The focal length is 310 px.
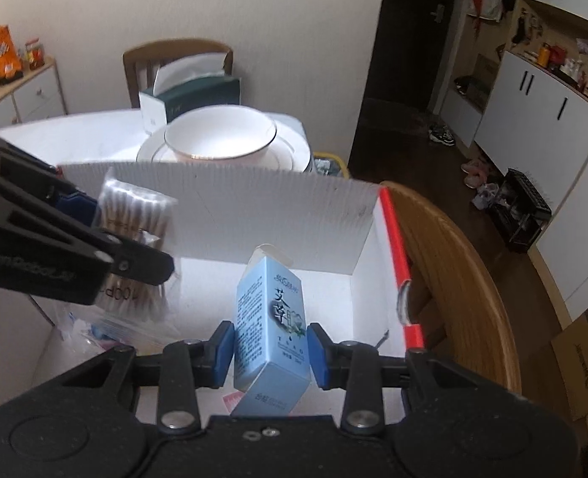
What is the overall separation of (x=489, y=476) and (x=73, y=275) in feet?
0.381

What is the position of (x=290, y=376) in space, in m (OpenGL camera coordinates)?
(-0.001, -0.054, -0.116)

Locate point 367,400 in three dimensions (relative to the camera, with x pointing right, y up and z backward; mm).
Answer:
(17, -36, -62)

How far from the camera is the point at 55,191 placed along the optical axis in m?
0.132

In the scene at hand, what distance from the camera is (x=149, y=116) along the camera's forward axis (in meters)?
0.431

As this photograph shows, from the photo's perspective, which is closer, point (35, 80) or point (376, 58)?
point (35, 80)

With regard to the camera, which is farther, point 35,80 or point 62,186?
point 35,80

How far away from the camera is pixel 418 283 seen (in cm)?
37.4

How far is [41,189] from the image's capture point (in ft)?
0.414

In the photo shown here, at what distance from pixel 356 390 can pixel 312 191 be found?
18.2 centimetres

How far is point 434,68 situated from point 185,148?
9.603ft

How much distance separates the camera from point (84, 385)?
0.206 feet

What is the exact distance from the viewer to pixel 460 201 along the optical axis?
1.781 m

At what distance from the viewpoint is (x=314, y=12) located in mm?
906

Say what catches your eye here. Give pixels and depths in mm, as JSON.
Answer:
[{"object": "pale blue cardboard carton", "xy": [270, 326], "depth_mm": 126}]

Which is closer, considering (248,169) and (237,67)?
(248,169)

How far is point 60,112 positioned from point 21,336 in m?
1.325

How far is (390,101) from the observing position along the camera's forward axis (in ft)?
8.739
